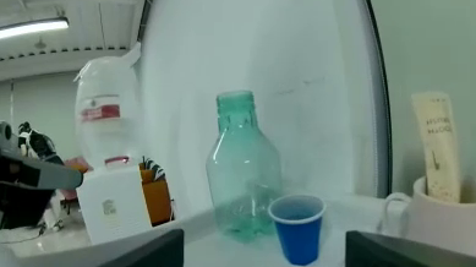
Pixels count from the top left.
<question>Determine the physical width of the cup.</question>
<answer>5.6cm.</answer>
<question>distance from camera to the cup?</question>
<answer>20.3cm.</answer>
<question>How far does the camera sit from the bottle?</question>
<answer>28.0cm.</answer>
